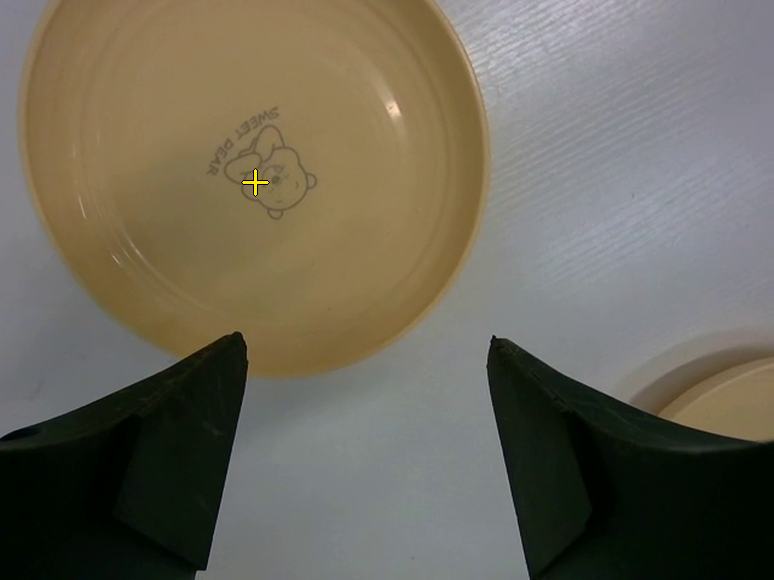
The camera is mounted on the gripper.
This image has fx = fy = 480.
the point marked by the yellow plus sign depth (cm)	22.5
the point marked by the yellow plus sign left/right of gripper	left
